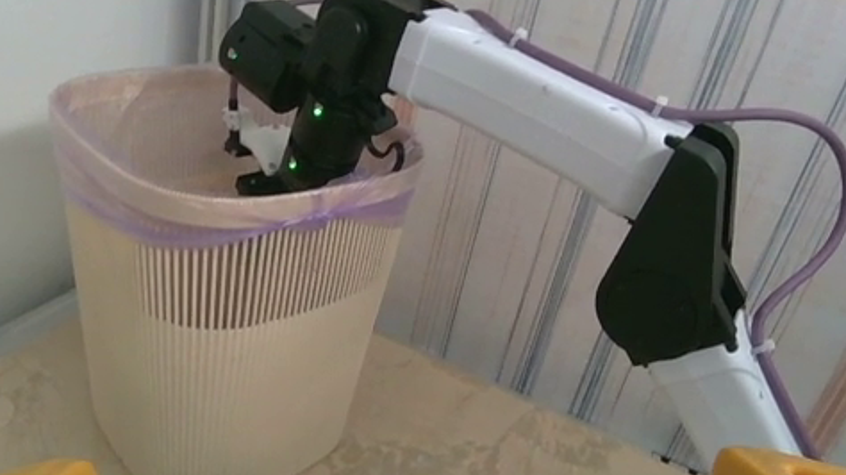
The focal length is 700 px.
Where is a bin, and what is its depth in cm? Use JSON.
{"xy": [227, 306], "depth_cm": 46.1}
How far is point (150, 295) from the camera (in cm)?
46.0
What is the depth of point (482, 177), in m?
0.79
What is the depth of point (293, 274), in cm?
47.2
